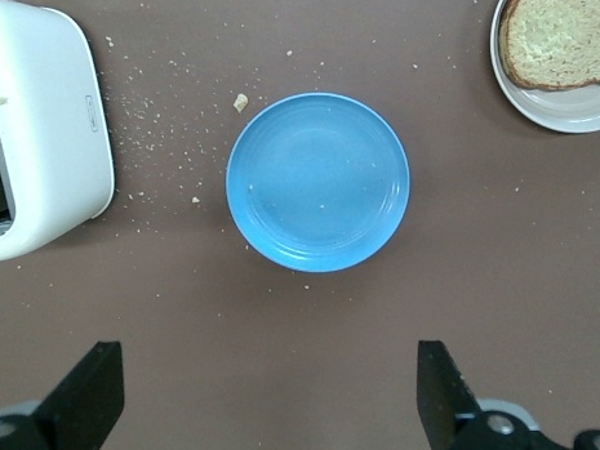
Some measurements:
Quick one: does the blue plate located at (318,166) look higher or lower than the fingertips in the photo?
Higher
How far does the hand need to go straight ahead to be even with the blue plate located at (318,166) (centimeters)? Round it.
~39 centimeters
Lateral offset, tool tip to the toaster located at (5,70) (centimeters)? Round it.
Left by 22 centimeters
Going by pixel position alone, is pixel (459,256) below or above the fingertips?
Above
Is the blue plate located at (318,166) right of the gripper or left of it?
Right
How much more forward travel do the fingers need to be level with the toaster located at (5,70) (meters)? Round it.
~0.23 meters
